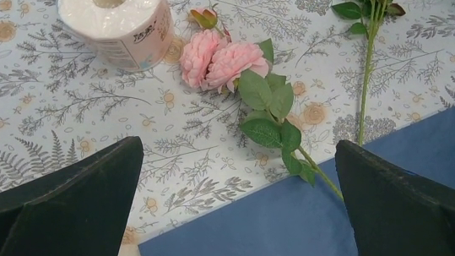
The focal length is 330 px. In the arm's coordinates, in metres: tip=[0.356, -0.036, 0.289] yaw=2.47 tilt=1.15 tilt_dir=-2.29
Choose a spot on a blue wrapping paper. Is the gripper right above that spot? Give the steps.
Blue wrapping paper: at (278, 247)
Going straight down, the gripper lands at: (218, 180)
Gap right in the picture ≈ 0.072 m
Gap up in the picture ≈ -0.077 m
Picture right, in the arm's axes = (cos(yaw), sin(yaw)) = (cos(2.47), sin(2.47)) = (-0.783, 0.622)
Picture up, in the arm's axes = (-sin(yaw), cos(yaw)) = (-0.622, -0.783)
Move = gap right × picture right + gap up × picture up = 0.072 × (-0.783, 0.622) + (-0.077) × (-0.622, -0.783) = (-0.008, 0.105) m
Goal = tip + move = (0.356, -0.036) + (-0.008, 0.105) = (0.348, 0.069) m
Distance to move = √((-0.008)² + 0.105²) = 0.105 m
Lined up (within 0.02 m)? 0.105 ≥ 0.02, so no
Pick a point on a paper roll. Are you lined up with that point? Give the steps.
Paper roll: at (113, 3)
Going straight down, the gripper lands at: (218, 180)
Gap right in the picture ≈ -0.116 m
Gap up in the picture ≈ 0.171 m
Picture right, in the arm's axes = (cos(yaw), sin(yaw)) = (cos(2.47), sin(2.47)) = (-0.783, 0.622)
Picture up, in the arm's axes = (-sin(yaw), cos(yaw)) = (-0.622, -0.783)
Move = gap right × picture right + gap up × picture up = -0.116 × (-0.783, 0.622) + 0.171 × (-0.622, -0.783) = (-0.016, -0.206) m
Goal = tip + move = (0.356, -0.036) + (-0.016, -0.206) = (0.340, -0.242) m
Distance to move = √((-0.016)² + (-0.206)²) = 0.207 m
Lined up (within 0.02 m)? 0.207 ≥ 0.02, so no
